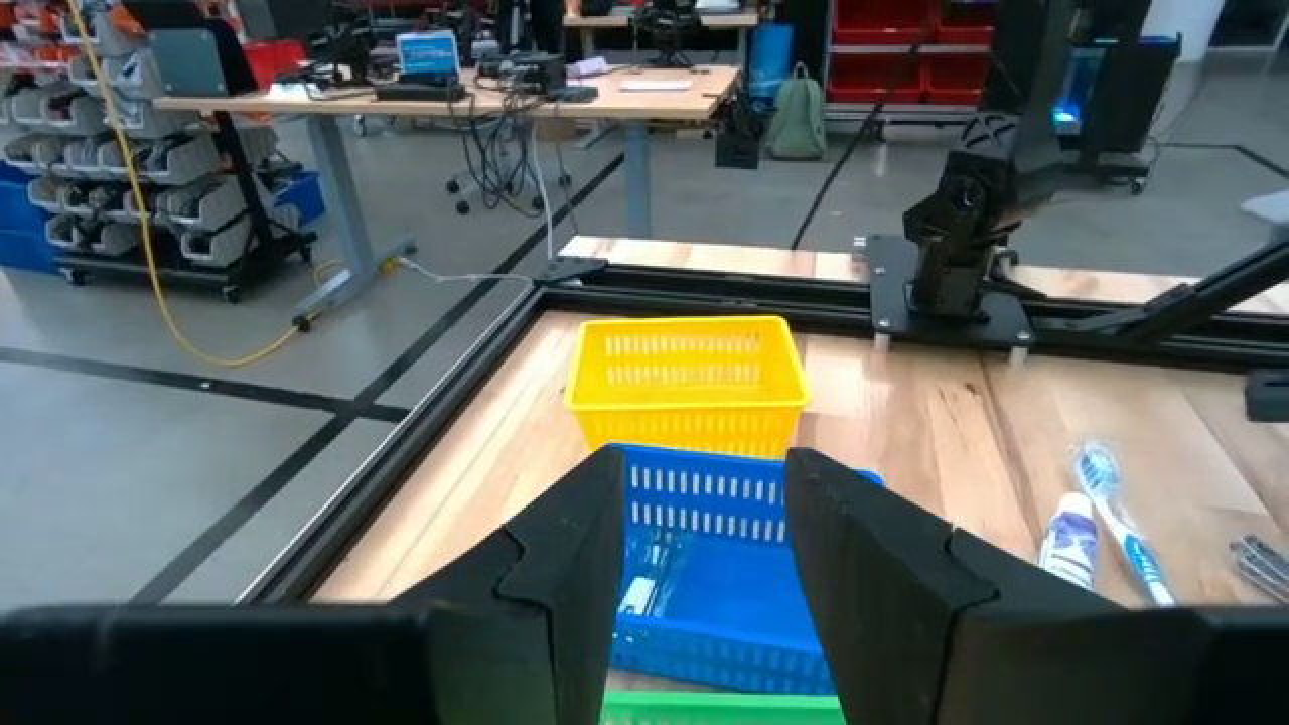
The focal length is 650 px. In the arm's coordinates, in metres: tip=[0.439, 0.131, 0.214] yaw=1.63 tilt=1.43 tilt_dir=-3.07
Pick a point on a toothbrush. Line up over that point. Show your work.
Toothbrush: pixel (1094, 456)
Going straight down, the gripper lands: below the picture
Error right in the picture ≈ 0.257 m
Error up in the picture ≈ 0.242 m
Picture right, in the arm's axes = (cos(yaw), sin(yaw)) = (cos(1.63), sin(1.63)) = (-0.059, 0.998)
Picture up, in the arm's axes = (-sin(yaw), cos(yaw)) = (-0.998, -0.059)
Move = error right × picture right + error up × picture up = 0.257 × (-0.059, 0.998) + 0.242 × (-0.998, -0.059) = (-0.257, 0.242) m
New position = tip + move = (0.439, 0.131) + (-0.257, 0.242) = (0.182, 0.373) m
Distance to move = √((-0.257)² + 0.242²) = 0.353 m
Lined up already (within 0.02 m)? 0.353 ≥ 0.02, so no
